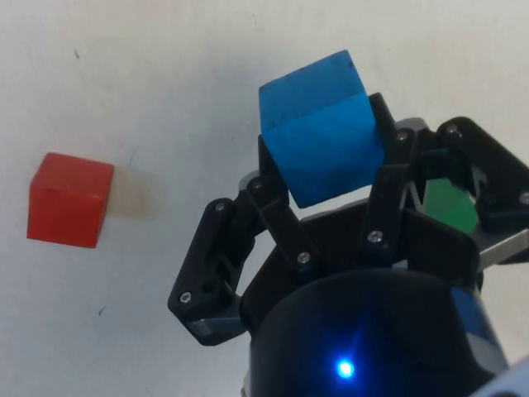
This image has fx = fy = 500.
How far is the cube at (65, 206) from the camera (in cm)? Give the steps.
True size ~ 6.7 cm
Edges: (59, 243), (75, 157)
Size in pixels = sqrt((75 - 59)**2 + (243 - 157)**2) = 87 px
Distance = focal length * true size / size in pixels = 500 * 6.7 / 87 = 38.5 cm
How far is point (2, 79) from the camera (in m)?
0.358
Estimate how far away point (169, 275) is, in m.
0.473
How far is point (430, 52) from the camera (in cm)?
37.4
